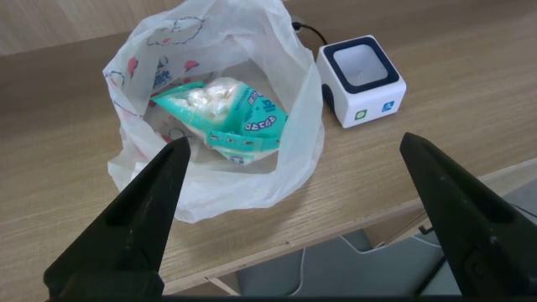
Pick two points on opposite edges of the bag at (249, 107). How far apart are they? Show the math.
True size ≈ 22.9 cm
Edges: (118, 115), (322, 104)
Size in pixels = √((322 - 118)² + (115 - 104)²) = 204 px
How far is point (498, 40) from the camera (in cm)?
51.9
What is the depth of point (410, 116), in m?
0.414
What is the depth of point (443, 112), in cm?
41.9
